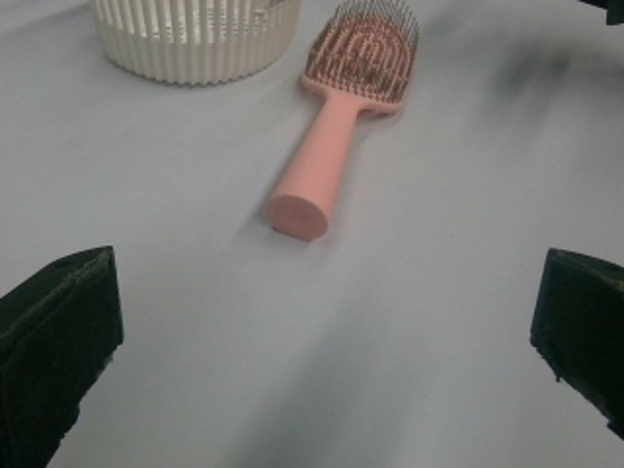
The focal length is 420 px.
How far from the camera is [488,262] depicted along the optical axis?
22.5 centimetres

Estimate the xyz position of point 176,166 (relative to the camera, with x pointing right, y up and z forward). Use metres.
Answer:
(-0.075, 0.037, 0.231)

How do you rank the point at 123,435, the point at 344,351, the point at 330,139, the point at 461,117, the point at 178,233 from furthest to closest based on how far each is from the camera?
the point at 461,117
the point at 330,139
the point at 178,233
the point at 344,351
the point at 123,435

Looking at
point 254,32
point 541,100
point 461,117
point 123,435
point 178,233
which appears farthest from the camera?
point 541,100

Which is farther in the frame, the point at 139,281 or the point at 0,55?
the point at 0,55

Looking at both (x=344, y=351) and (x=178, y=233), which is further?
(x=178, y=233)

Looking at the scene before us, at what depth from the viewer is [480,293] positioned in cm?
21.1

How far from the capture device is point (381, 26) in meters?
0.33

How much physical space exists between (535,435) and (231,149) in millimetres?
203

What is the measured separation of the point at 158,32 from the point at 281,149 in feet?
0.32

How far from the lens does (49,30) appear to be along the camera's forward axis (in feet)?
0.96

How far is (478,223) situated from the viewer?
241 mm

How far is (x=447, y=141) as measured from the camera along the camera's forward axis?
0.28 metres

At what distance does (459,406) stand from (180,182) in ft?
0.56

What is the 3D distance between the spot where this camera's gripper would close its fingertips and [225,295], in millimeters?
87

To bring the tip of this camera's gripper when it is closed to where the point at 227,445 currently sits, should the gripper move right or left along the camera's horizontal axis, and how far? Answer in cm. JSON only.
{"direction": "left", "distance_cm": 3.4}

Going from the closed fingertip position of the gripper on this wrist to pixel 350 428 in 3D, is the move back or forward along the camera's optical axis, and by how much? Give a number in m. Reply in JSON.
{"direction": "forward", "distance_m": 0.048}

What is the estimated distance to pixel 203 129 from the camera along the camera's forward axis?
253mm

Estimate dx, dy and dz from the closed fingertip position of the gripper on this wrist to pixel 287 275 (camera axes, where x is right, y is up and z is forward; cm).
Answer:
(-1.5, -1.2, 8.6)

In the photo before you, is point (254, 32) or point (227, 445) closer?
point (227, 445)

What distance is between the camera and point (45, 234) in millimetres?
191

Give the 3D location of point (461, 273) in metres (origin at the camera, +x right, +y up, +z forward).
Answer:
(0.075, -0.020, 0.217)

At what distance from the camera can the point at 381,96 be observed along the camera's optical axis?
0.28 meters

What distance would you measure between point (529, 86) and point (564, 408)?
0.863ft

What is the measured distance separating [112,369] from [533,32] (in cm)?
45.7

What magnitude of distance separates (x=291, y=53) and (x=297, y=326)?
0.743 feet

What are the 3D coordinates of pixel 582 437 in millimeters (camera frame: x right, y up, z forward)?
(108, -81, 174)
